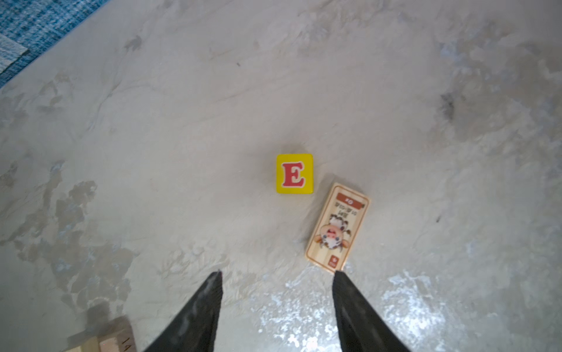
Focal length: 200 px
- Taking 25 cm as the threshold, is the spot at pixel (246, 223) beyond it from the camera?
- no
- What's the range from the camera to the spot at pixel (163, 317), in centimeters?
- 18.4 cm
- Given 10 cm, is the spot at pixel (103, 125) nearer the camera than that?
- no
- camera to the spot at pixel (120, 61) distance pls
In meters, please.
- 0.224 m
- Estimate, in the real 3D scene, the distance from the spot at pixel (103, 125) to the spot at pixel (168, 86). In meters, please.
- 0.087 m
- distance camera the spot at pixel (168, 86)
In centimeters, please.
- 20.7 cm
